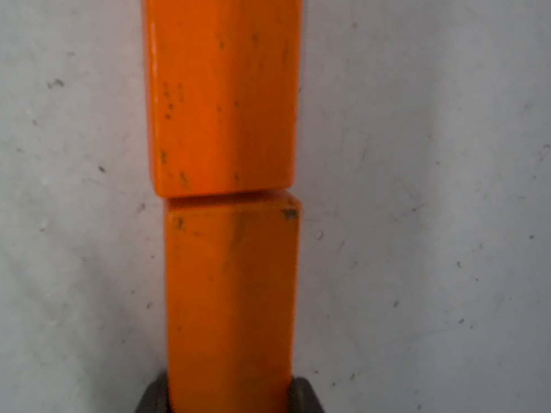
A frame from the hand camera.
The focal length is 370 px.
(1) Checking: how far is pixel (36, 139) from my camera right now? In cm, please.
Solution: It's 6.8 cm away.
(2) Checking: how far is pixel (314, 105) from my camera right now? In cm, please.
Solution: It's 9.0 cm away.
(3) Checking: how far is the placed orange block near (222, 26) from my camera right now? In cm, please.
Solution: It's 6.5 cm away.
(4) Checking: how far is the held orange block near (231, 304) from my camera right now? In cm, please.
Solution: It's 8.0 cm away.
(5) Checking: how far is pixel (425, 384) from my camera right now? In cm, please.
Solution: It's 13.5 cm away.
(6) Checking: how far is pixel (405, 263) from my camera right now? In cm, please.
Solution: It's 11.6 cm away.
